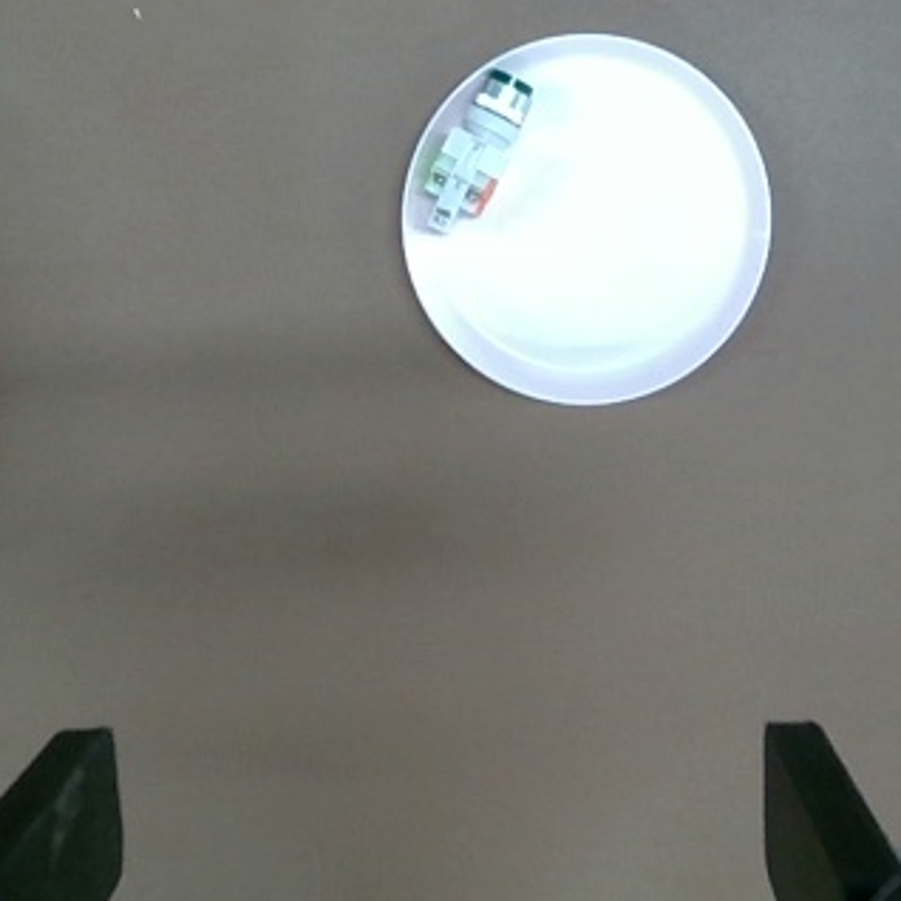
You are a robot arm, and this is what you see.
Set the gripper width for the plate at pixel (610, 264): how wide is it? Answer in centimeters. 18.4
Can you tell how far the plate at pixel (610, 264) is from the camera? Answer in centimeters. 56.6
